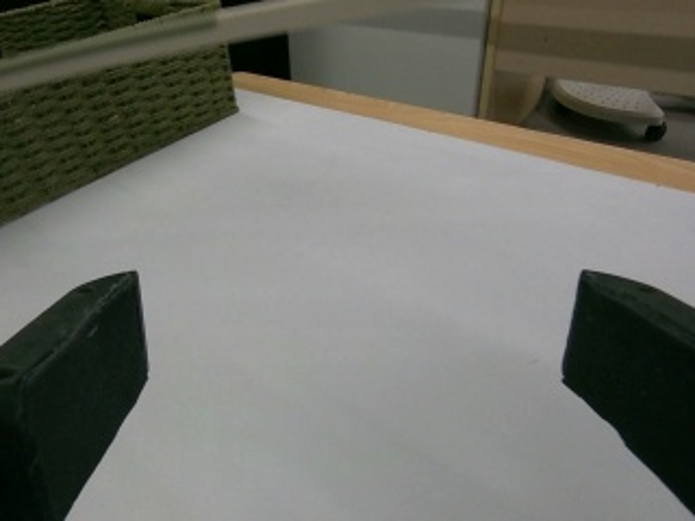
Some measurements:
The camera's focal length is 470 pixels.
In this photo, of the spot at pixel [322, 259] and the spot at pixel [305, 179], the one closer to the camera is the spot at pixel [322, 259].
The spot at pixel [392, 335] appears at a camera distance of 28 cm.
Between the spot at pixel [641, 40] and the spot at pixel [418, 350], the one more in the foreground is the spot at pixel [418, 350].
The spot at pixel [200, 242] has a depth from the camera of 36 cm.
